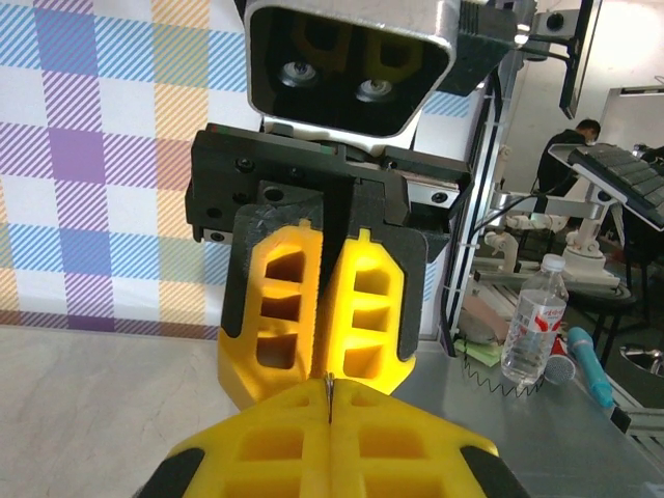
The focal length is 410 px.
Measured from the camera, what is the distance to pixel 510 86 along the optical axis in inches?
25.47

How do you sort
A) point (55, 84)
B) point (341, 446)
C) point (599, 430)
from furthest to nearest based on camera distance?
point (55, 84), point (599, 430), point (341, 446)

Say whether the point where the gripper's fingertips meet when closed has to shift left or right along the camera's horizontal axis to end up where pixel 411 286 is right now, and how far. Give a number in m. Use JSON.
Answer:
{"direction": "right", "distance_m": 0.025}

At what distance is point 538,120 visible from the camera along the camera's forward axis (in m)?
3.81

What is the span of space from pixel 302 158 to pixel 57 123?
72.6cm

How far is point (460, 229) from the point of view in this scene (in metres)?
0.73

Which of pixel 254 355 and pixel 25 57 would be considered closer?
pixel 254 355

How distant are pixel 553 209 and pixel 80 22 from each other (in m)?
0.85

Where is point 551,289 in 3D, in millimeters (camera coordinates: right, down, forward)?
(366, 64, 657)

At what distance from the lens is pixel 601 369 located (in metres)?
0.72

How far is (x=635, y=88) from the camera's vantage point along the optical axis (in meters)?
3.94

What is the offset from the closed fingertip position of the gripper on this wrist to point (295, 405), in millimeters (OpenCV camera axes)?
(-7, -5, -13)

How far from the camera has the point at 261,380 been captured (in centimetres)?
10.5

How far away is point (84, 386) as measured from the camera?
58.6 cm

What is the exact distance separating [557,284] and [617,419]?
0.749ft

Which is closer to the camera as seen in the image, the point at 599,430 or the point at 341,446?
the point at 341,446

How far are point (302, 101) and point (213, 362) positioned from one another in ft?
2.08

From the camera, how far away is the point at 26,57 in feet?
2.11

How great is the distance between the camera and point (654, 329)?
2866 millimetres

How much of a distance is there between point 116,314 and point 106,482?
0.41m

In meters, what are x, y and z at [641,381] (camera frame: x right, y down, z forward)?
(1.724, 0.715, 2.203)

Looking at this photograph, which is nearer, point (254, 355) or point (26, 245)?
point (254, 355)

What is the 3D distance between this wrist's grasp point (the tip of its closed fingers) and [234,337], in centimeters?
3.1

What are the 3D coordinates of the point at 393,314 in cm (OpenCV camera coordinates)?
(2.0, 1.9, 11.9)

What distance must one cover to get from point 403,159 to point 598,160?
52.8 centimetres

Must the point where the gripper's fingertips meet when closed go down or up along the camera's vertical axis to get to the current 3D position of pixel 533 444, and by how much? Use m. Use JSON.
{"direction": "down", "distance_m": 0.241}

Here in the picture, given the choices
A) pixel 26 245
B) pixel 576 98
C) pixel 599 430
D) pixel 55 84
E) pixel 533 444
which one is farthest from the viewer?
pixel 26 245
